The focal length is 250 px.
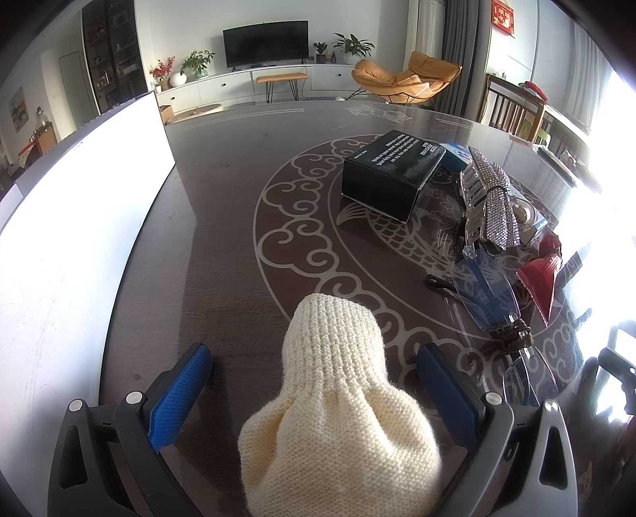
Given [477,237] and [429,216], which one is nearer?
[477,237]

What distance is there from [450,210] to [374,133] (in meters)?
0.179

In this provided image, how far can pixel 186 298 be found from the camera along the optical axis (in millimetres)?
146

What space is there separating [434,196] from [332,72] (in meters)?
2.506

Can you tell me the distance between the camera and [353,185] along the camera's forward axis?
190 mm

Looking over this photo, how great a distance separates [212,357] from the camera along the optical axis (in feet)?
0.383

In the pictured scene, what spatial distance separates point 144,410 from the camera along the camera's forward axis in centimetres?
6.1

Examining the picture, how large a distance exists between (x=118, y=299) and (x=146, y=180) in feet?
0.394

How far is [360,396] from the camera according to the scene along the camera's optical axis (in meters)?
0.069

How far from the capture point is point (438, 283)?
5.77 inches

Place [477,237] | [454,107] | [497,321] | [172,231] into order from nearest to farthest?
[497,321], [477,237], [172,231], [454,107]

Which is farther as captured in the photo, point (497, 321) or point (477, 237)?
point (477, 237)

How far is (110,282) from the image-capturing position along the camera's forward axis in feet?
0.444

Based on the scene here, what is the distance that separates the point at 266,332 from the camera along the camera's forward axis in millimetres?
133

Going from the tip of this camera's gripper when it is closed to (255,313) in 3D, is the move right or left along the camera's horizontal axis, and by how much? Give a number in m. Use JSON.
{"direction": "left", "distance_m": 0.033}

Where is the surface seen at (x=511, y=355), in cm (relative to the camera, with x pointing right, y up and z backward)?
(12.9, -5.2, -11.4)

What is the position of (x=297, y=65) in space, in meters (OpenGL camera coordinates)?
(-0.144, 2.028, -1.723)

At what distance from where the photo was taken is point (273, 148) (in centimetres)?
26.5

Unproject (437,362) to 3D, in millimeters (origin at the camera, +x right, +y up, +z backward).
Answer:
(57, -40, -96)

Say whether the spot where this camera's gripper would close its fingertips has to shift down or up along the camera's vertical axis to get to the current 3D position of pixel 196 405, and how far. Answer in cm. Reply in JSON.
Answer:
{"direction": "down", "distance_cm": 3.4}

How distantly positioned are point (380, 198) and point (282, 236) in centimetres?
8.3

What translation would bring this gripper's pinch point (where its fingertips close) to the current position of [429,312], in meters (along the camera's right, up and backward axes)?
(0.072, 0.012, -0.007)

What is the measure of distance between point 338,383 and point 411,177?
158 mm

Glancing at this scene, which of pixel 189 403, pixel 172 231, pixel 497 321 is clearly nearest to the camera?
pixel 189 403

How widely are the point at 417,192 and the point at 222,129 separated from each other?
1.088 ft

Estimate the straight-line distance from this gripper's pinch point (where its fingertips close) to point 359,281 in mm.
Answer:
48
